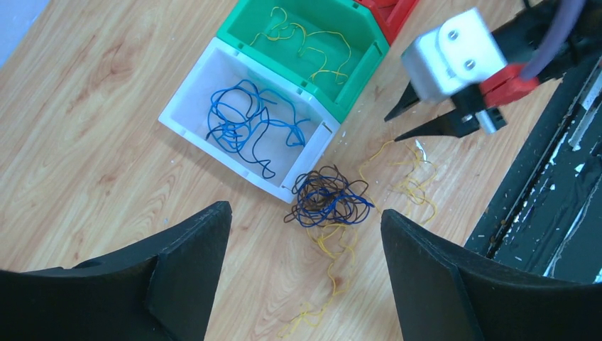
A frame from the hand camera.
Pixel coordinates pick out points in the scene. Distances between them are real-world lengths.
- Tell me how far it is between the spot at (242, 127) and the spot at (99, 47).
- 256 millimetres
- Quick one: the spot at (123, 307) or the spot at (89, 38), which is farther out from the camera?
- the spot at (89, 38)
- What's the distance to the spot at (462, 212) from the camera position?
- 403 millimetres
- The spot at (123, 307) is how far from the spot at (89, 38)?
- 538 millimetres
